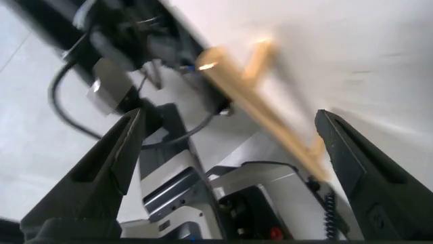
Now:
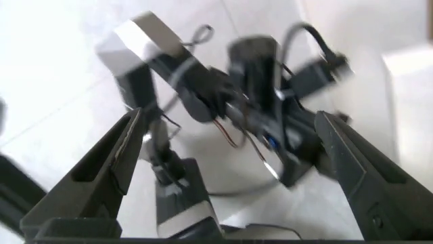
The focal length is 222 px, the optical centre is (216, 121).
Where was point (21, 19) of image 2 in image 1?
out of view
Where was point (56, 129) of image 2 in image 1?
[11, 119]
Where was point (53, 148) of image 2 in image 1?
[18, 136]
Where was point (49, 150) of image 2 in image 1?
[14, 138]
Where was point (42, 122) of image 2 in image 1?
out of view
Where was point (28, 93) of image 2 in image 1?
out of view
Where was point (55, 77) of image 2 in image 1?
out of view
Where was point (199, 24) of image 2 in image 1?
out of view
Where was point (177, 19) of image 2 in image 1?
out of view
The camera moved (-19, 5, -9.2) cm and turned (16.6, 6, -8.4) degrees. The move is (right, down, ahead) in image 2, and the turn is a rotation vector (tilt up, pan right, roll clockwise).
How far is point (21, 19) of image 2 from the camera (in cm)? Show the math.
In image 1: out of view, so can't triangulate
Depth: about 55.4 cm
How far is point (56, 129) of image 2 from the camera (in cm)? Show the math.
In image 1: (11, 119)
Lens distortion: small
Without the rotation = (11, 119) rotated by (-16.6, -6, 8.4) degrees = (-44, 152)
Disparity in x = -44 - 56 = -100 px
Pixels from centre = -44 - 216 = -260 px
Depth = (focal length * move right - pixels from centre * move ahead) / disparity = (222 * (-19) - (-260) * (-9.2)) / (-100) = (-4218 - 2392) / (-100) = -6610 / (-100) = 66.1 cm
